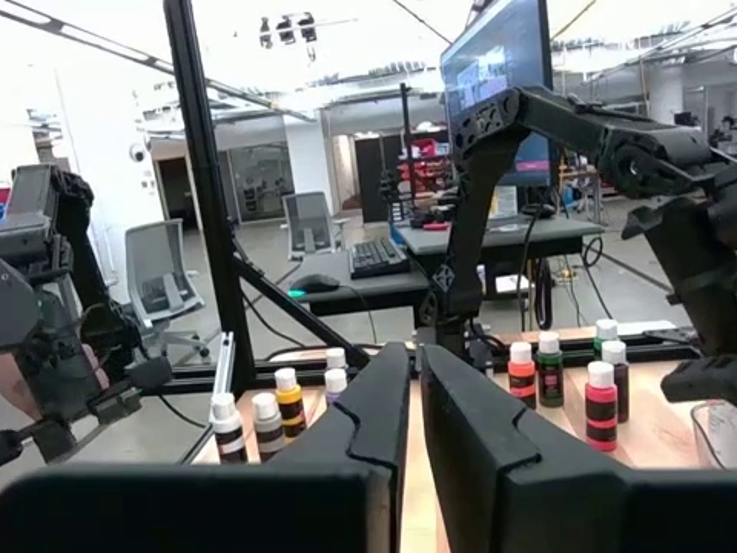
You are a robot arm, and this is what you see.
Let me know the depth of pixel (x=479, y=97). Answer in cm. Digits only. 134.7
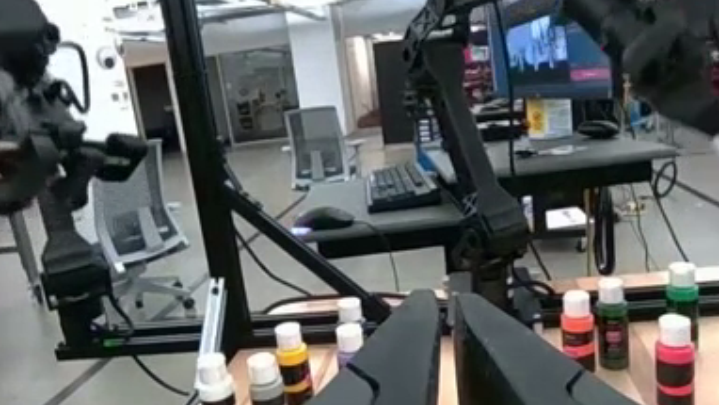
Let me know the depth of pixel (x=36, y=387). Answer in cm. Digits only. 288.3
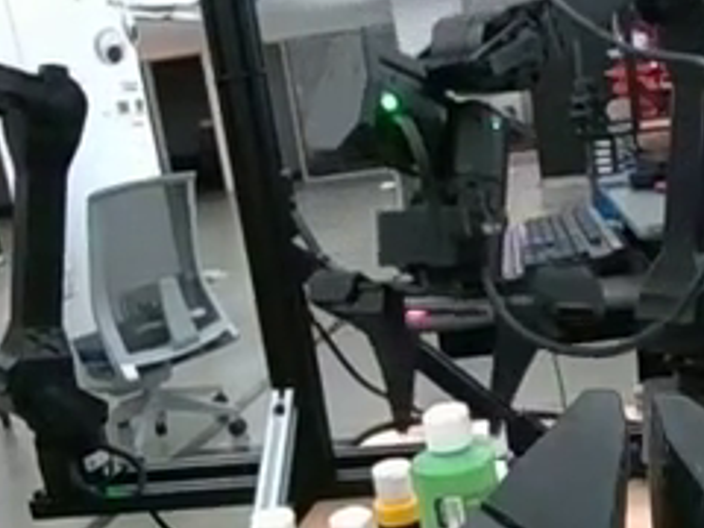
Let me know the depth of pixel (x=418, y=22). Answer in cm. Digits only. 527.2
